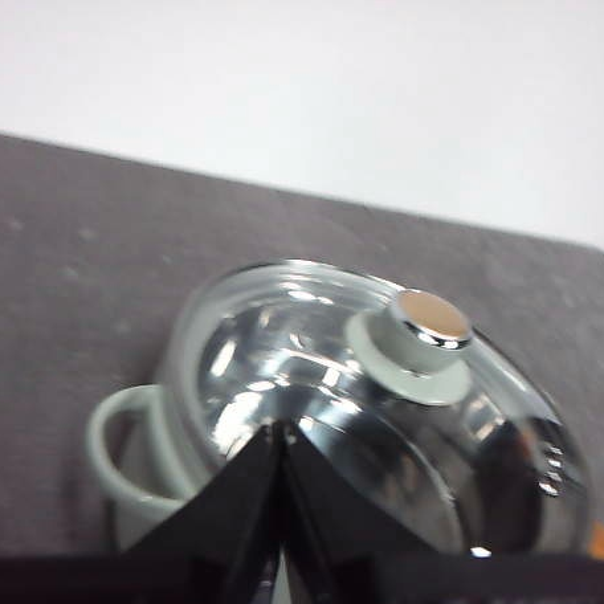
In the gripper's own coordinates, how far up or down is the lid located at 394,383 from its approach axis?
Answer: down 5.8 cm
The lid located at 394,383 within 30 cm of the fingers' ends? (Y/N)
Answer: Y
